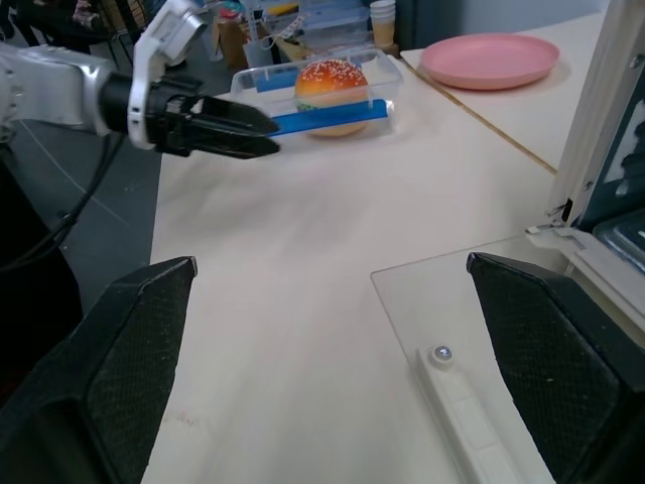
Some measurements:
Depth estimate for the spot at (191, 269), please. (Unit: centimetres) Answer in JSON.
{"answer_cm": 9.5}
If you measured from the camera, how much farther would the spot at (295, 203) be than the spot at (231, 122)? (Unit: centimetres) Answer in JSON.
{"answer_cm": 8.6}
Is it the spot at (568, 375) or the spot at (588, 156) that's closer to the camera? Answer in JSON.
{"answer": "spot at (568, 375)"}
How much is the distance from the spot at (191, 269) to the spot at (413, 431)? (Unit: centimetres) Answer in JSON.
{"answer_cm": 17.1}
